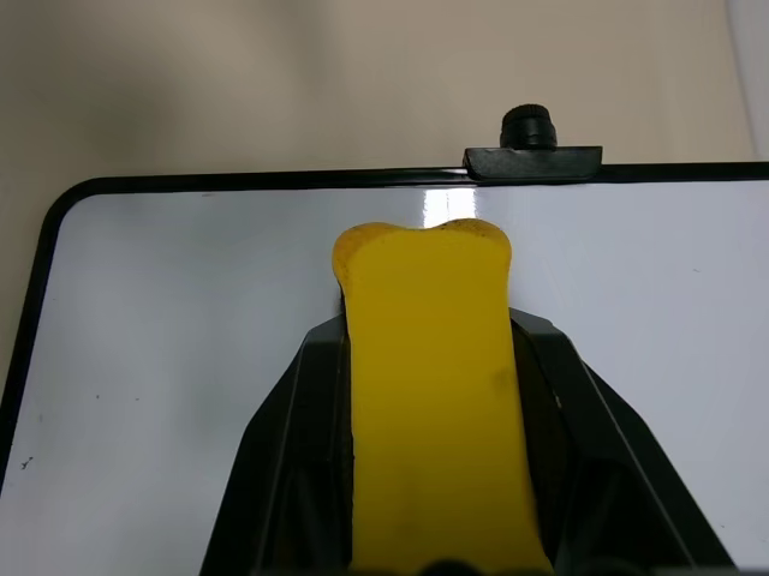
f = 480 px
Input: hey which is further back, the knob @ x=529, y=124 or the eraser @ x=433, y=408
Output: The knob.
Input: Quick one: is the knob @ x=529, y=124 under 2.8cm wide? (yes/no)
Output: Yes.
